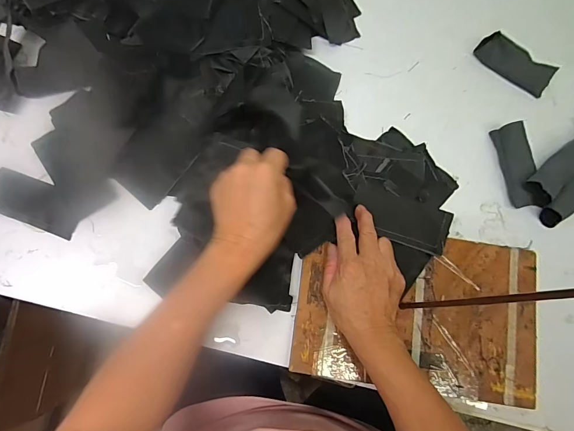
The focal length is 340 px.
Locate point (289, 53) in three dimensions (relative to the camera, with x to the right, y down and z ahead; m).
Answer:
(0.001, -0.209, 0.458)

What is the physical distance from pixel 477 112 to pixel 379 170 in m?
0.169

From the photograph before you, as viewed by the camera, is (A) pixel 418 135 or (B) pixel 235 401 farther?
(A) pixel 418 135

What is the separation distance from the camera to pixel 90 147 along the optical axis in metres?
0.406

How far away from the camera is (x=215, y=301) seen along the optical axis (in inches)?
11.24

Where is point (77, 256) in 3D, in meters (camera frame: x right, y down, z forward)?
(-0.251, 0.049, 0.382)

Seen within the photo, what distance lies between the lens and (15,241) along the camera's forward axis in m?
0.375

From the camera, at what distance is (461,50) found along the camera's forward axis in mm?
498

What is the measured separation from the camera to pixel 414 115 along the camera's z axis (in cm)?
47.6

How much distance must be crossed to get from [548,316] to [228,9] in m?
0.537

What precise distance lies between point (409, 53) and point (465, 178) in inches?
7.42

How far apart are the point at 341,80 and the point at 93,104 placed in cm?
32.5

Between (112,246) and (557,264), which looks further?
(557,264)

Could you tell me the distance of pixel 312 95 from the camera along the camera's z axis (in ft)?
1.509

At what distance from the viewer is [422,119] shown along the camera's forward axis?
47.5cm

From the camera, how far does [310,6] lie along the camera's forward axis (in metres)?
0.467

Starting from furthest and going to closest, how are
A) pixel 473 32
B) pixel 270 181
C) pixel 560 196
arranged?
1. pixel 473 32
2. pixel 560 196
3. pixel 270 181

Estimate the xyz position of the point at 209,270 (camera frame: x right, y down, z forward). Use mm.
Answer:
(-69, 49, 289)

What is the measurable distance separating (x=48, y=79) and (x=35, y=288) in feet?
0.859

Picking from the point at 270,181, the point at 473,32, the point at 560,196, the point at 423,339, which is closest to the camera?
the point at 270,181

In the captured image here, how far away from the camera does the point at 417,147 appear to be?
17.87 inches

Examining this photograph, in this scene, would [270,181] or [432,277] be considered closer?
[270,181]

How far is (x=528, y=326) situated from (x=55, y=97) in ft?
2.096
